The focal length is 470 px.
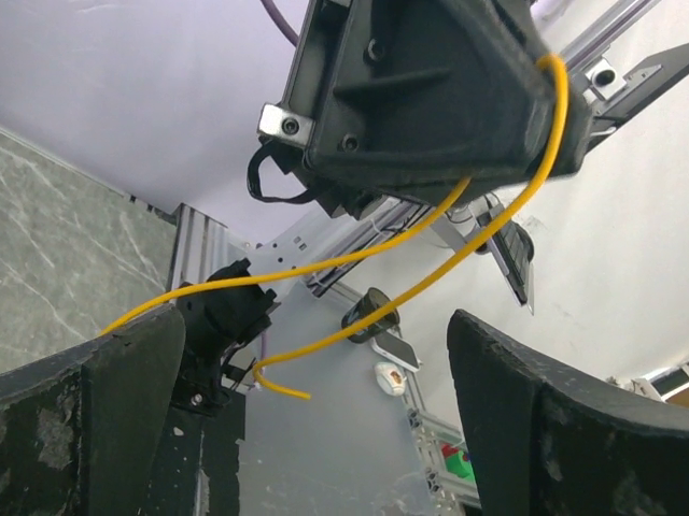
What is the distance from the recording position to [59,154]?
70.0cm

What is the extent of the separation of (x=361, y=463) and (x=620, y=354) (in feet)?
5.54

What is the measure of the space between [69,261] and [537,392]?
1.947 ft

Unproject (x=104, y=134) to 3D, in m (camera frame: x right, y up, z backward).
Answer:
(-0.365, 0.188, -0.696)

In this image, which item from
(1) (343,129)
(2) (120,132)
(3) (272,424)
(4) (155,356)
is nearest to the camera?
(4) (155,356)

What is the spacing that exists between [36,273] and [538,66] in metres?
0.57

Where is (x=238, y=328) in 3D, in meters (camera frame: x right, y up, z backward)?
(-0.123, -0.082, -0.535)

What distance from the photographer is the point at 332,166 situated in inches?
5.74

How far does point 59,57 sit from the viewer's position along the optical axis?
24.23 inches

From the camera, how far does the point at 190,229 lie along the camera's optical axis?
30.12 inches

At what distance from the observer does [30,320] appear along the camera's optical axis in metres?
0.47

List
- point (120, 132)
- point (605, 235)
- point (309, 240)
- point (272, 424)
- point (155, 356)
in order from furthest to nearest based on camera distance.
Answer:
point (605, 235) > point (120, 132) > point (272, 424) > point (309, 240) > point (155, 356)

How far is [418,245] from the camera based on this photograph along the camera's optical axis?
1205mm

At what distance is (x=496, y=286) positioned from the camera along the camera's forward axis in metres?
1.43

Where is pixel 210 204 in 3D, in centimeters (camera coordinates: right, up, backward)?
(-23.5, 9.3, -80.9)

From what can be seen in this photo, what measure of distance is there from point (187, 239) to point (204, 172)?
116 mm

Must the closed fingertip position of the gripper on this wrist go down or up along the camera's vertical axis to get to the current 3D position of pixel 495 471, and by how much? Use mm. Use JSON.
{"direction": "down", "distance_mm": 29}

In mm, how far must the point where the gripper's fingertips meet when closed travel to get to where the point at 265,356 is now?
570

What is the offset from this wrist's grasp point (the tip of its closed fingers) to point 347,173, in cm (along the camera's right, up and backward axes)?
(1.1, 4.6, -0.1)

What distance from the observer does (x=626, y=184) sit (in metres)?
1.24

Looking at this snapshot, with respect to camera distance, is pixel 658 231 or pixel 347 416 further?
pixel 658 231

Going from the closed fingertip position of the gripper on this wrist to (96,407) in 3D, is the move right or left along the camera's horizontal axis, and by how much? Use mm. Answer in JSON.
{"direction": "left", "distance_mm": 40}

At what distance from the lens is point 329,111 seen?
5.61 inches

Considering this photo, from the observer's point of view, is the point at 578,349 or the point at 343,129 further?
the point at 578,349

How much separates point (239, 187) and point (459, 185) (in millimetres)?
721
